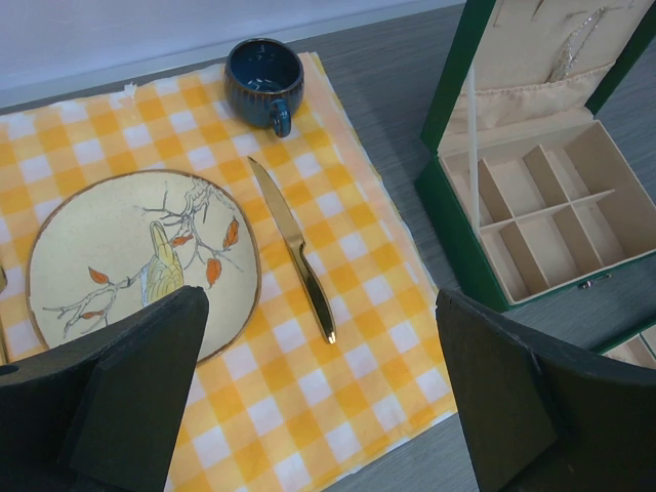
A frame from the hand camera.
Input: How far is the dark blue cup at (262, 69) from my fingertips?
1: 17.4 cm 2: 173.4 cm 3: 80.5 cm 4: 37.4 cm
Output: 4
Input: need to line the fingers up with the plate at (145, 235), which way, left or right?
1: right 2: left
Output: 2
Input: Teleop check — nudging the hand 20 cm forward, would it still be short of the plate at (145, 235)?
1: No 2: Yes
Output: 1
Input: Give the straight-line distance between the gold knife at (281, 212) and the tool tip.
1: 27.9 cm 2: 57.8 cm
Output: 1
